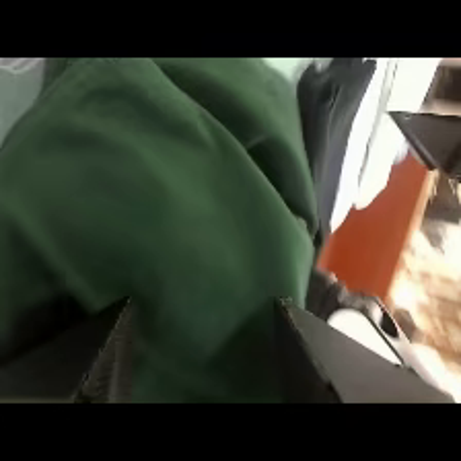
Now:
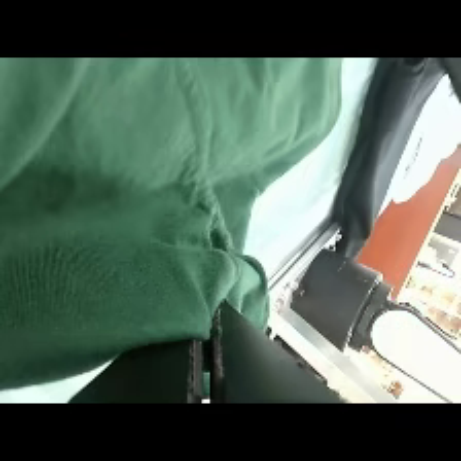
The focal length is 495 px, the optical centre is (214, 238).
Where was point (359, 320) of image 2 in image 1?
[315, 315]
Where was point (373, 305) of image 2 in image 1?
[325, 301]
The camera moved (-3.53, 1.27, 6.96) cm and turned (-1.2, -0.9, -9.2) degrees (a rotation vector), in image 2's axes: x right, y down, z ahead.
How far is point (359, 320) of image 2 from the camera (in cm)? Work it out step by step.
Match in image 1: (315, 315)
Lens distortion: small
Without the rotation = (315, 315) rotated by (1.2, 0.9, 9.2) degrees = (310, 320)
Parallax in x = 310 - 359 = -49 px
Pixels from centre = 310 - 214 = 96 px
Depth = (focal length * move right - pixels from centre * move ahead) / parallax = (495 * (-3.53) - 96 * 6.96) / (-49) = (-1747.35 - 668.16) / (-49) = -2415.51 / (-49) = 49.3 cm
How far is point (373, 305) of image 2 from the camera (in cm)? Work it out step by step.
Match in image 1: (325, 301)
Lens distortion: small
Without the rotation = (325, 301) rotated by (1.2, 0.9, 9.2) degrees = (322, 308)
Parallax in x = 322 - 373 = -51 px
Pixels from centre = 322 - 214 = 108 px
Depth = (focal length * move right - pixels from centre * move ahead) / parallax = (495 * (-3.53) - 108 * 6.96) / (-51) = (-1747.35 - 751.68) / (-51) = -2499.03 / (-51) = 49.0 cm
